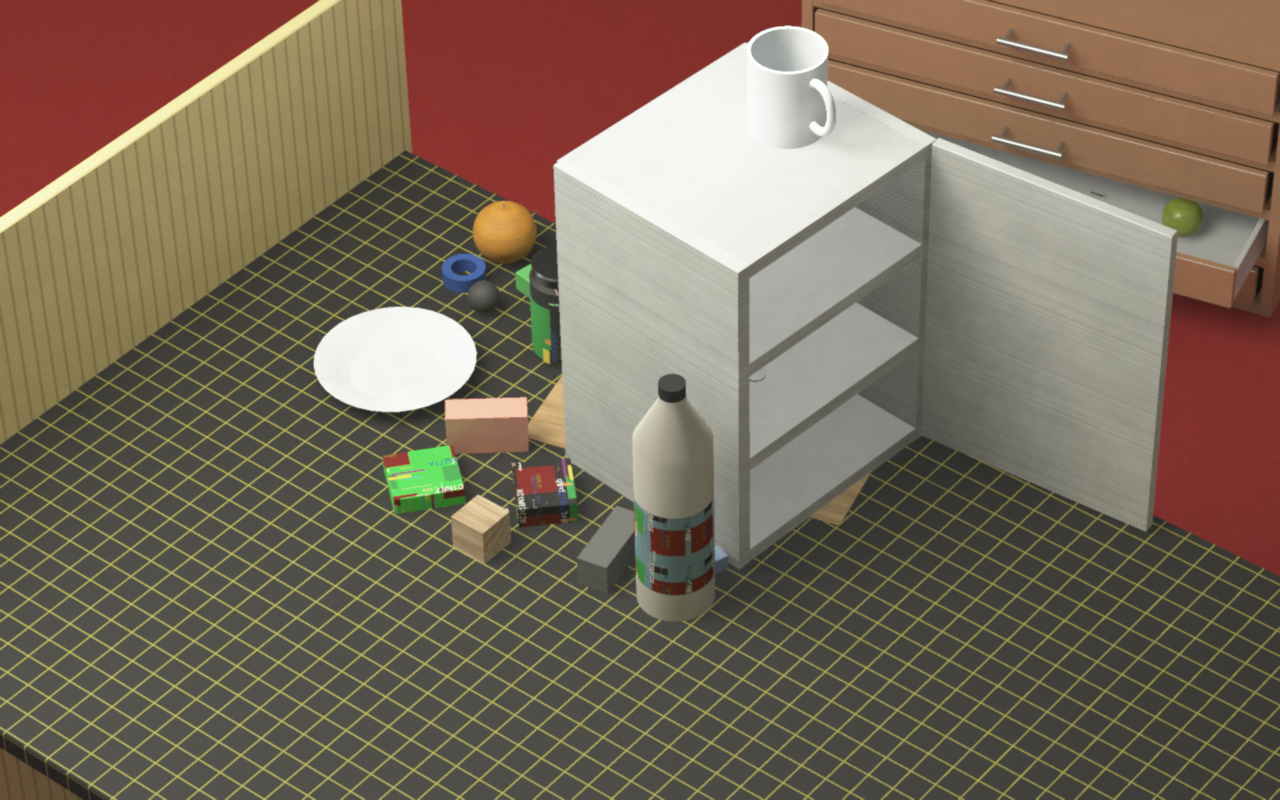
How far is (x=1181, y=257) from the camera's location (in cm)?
566.1

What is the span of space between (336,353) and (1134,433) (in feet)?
3.200

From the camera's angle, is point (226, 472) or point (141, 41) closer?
point (226, 472)

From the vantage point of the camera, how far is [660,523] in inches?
168.33

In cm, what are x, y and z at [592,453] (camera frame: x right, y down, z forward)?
(-5.5, 6.2, 453.1)

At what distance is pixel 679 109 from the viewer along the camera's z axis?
437.4 centimetres

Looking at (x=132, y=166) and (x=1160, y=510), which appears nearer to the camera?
(x=132, y=166)

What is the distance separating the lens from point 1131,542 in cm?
445.2

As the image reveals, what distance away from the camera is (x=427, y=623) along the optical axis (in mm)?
4374

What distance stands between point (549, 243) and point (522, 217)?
78mm

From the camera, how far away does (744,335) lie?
4.216 meters

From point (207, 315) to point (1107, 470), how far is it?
3.693 ft

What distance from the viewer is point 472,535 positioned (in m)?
4.430

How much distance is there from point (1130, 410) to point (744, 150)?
1.701 ft

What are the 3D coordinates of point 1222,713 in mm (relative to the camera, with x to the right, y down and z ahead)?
(628, 338, 4244)

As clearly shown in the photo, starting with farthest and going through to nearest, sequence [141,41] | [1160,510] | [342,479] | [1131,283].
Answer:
[141,41]
[1160,510]
[342,479]
[1131,283]

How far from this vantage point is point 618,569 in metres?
4.412
